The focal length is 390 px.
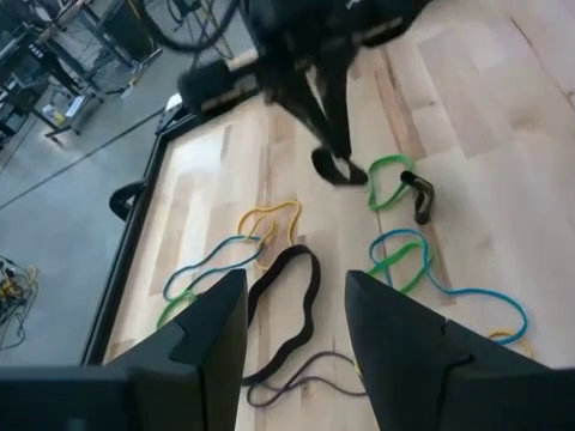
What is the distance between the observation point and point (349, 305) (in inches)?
4.04

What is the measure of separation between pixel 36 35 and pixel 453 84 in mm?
4685

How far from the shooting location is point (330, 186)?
43.6 centimetres

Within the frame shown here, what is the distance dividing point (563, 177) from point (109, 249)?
2.56 metres

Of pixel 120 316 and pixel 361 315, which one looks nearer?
pixel 361 315

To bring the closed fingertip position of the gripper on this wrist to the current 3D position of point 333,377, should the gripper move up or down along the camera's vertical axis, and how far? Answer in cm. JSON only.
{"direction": "down", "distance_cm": 10.8}

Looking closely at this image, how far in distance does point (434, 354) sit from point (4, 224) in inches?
185.55

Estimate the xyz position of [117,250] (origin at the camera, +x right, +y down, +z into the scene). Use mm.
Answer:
(-253, 53, 560)

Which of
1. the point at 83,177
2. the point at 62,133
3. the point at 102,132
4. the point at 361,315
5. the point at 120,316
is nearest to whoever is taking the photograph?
the point at 361,315

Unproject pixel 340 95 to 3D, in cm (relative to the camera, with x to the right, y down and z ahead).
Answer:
(3.9, -8.8, 28.9)

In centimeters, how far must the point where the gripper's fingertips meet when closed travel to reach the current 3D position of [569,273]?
24.5

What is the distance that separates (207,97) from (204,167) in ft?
1.14

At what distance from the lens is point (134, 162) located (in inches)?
118.78

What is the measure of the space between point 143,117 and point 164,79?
0.55 m

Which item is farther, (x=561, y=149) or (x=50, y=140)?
(x=50, y=140)

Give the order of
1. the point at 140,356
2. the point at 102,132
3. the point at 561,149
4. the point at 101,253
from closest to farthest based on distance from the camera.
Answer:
the point at 140,356
the point at 561,149
the point at 101,253
the point at 102,132

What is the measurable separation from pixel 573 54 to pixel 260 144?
1.172 feet

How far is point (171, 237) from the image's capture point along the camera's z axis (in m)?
0.54

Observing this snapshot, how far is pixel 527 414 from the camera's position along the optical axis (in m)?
0.04

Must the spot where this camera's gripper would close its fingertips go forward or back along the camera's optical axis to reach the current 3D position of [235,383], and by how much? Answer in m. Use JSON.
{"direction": "back", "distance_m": 0.027}

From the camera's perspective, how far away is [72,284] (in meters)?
2.43

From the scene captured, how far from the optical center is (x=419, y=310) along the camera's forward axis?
80 millimetres

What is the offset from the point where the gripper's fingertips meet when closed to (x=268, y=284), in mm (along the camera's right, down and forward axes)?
(-22, 50, 285)

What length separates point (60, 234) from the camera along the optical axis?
2.96m

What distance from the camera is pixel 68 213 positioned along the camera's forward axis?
10.160 feet

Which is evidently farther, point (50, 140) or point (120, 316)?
point (50, 140)

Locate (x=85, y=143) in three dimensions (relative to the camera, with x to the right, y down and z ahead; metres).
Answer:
(-2.088, -0.749, 3.865)
